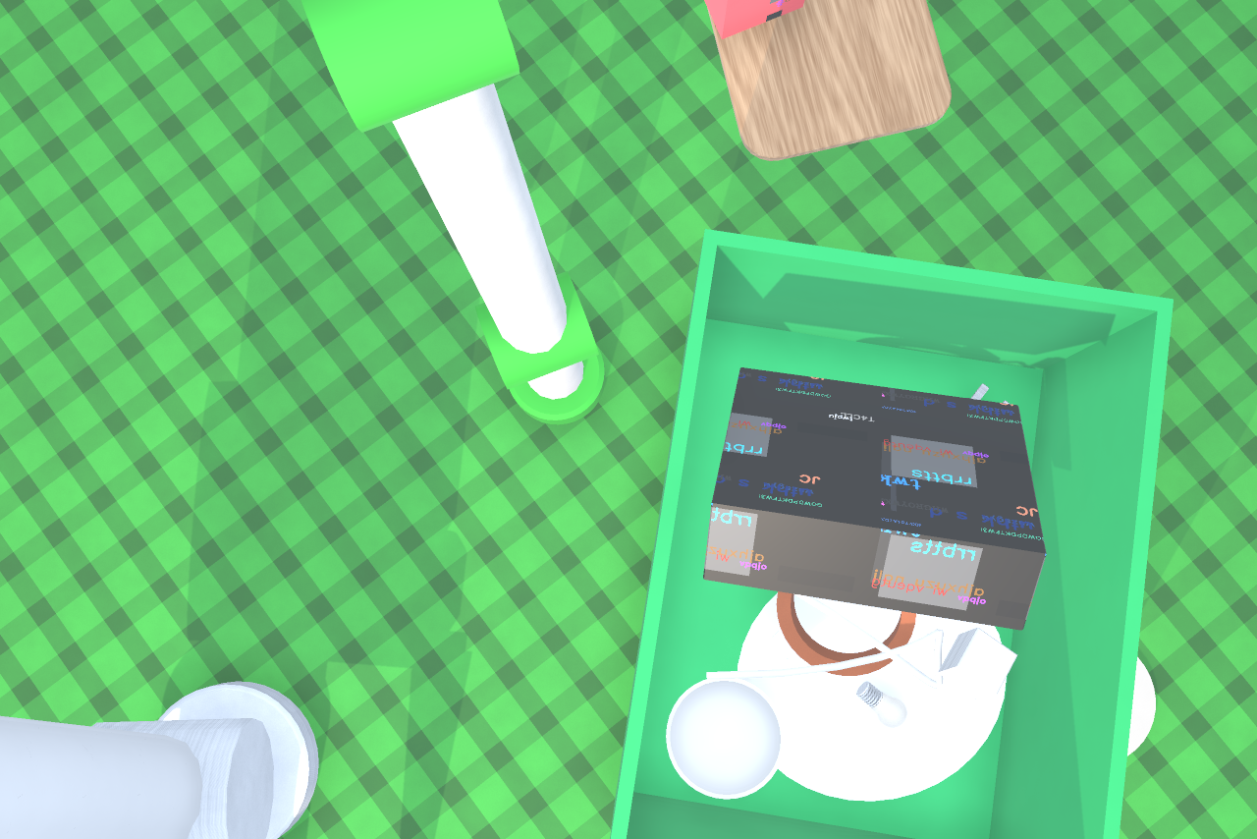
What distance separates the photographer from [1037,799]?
827mm

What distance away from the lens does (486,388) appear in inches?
38.26

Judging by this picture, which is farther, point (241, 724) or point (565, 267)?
point (565, 267)

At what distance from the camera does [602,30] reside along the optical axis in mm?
1011

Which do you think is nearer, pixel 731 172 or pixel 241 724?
pixel 241 724

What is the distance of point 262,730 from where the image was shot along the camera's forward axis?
2.732 feet

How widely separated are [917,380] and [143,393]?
0.63 meters

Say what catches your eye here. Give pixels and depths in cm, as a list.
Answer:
- bulb (883, 705): 86.5 cm
- block (977, 663): 76.5 cm

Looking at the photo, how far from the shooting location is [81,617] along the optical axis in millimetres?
952

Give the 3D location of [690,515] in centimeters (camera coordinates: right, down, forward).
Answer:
(5.0, 7.7, 95.3)

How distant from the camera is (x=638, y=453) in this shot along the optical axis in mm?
963

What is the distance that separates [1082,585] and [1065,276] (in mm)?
293

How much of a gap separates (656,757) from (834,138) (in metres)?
0.50

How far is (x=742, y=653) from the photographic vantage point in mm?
869

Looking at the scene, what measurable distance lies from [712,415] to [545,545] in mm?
172

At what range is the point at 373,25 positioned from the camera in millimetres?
416

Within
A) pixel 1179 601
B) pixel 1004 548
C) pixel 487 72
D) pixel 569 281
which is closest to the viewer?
pixel 487 72

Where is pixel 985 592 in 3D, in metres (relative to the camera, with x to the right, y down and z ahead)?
(0.211, 0.102, 0.700)
